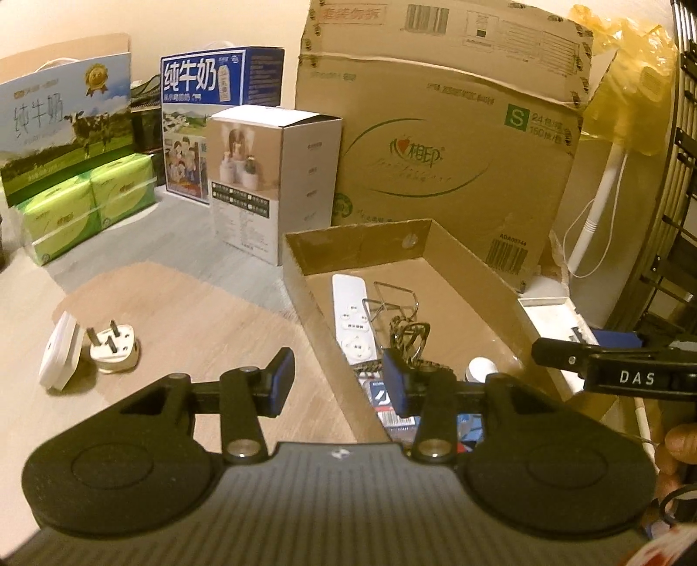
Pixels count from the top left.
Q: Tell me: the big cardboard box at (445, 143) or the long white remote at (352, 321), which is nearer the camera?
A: the long white remote
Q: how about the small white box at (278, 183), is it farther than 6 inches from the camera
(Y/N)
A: Y
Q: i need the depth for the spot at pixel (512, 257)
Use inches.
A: 16.0 inches
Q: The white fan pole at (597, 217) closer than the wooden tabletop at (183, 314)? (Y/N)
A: N
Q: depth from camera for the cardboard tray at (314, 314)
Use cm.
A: 27.7 centimetres
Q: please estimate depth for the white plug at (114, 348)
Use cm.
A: 24.3 centimetres
